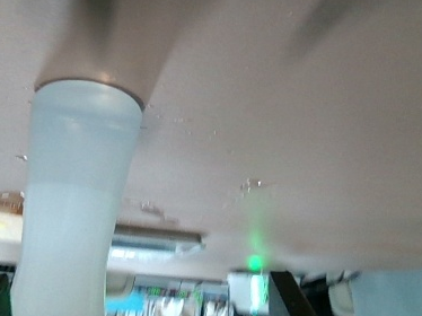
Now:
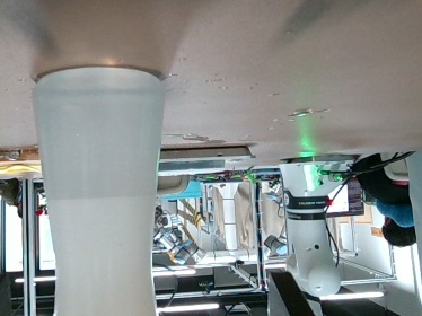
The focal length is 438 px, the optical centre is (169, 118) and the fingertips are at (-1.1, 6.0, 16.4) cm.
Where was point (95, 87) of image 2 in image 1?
[87, 103]
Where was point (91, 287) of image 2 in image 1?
[54, 265]
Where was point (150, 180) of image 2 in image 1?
[116, 192]
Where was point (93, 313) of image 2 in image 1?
[50, 290]
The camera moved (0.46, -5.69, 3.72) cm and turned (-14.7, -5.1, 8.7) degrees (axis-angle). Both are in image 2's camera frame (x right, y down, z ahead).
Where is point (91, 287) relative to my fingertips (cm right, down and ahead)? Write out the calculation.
In image 1: (54, 265)
Lens distortion: small
Corrected for the turn = (54, 265) rotated by (14.7, 5.1, -8.7) degrees = (113, 158)
Disparity in y = 158 - 287 = -129 px
Pixels from centre = 158 - 118 = 40 px
Depth = (focal length * move down - pixels from centre * move ahead) / disparity = (438 * (-5.69) - 40 * 3.72) / (-129) = (-2492.22 - 148.8) / (-129) = -2641.02 / (-129) = 20.5 cm
Right of the camera = (x - centre x) * depth / focal length = (91 - 169) * 20.5 / 438 = -3.7 cm
Down from the camera = (y - centre y) * depth / focal length = (287 - 118) * 20.5 / 438 = 7.9 cm
Offset = (right, down, depth) - fingertips = (-3.7, 7.9, 20.5) - (-1.1, 6.0, 16.4) = (-2.6, 1.9, 4.1) cm
Between the fingers? no
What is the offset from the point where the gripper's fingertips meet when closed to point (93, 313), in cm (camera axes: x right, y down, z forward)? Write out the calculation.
In image 1: (50, 290)
Lens distortion: small
Corrected for the turn = (50, 290) rotated by (14.7, 5.1, -8.7) degrees = (114, 180)
Disparity in y = 180 - 313 = -133 px
Pixels from centre = 180 - 118 = 62 px
Depth = (focal length * move down - pixels from centre * move ahead) / disparity = (438 * (-5.69) - 62 * 3.72) / (-133) = (-2492.22 - 230.64) / (-133) = -2722.86 / (-133) = 20.5 cm
Right of the camera = (x - centre x) * depth / focal length = (93 - 169) * 20.5 / 438 = -3.6 cm
Down from the camera = (y - centre y) * depth / focal length = (313 - 118) * 20.5 / 438 = 9.1 cm
Offset = (right, down, depth) - fingertips = (-3.6, 9.1, 20.5) - (-1.1, 6.0, 16.4) = (-2.5, 3.1, 4.1) cm
Between the fingers? no
